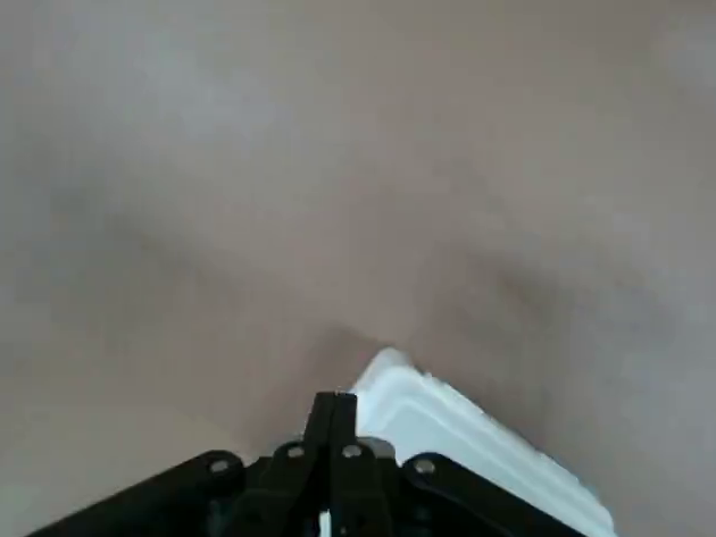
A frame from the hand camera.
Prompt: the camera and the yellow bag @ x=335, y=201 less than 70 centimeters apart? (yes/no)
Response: I don't see a yellow bag.

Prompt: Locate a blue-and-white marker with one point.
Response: This image doesn't seem to have a blue-and-white marker in it.

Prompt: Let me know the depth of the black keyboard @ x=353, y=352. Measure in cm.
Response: I'd need a view that shows the black keyboard, and this one doesn't.

